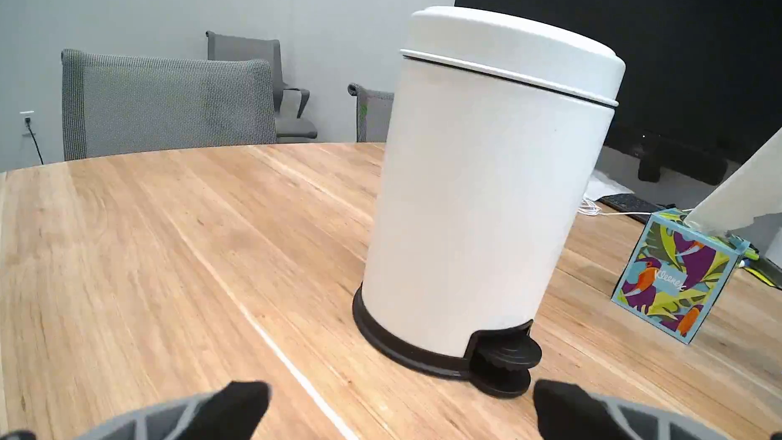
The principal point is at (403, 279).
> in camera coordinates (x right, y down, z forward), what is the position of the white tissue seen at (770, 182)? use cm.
36.3, -9.6, 35.0
